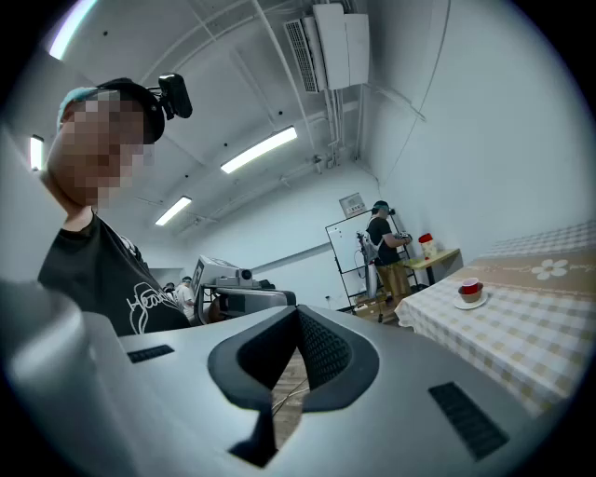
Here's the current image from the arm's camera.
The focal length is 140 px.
[request] What's the depth of the point at (315, 222) in this frame (m)? Use a full sentence.
[reply] Looking through the camera, the point at (315, 222) is about 3.06 m away.
[request] please estimate depth for the point at (345, 164)
Measure in m. Use a full sentence.
[reply] Relative to the camera, the point at (345, 164) sits at a depth of 3.05 m.
[request] Could you check if the point at (333, 278) is closer to the camera than 7 m? True or false?
[reply] true
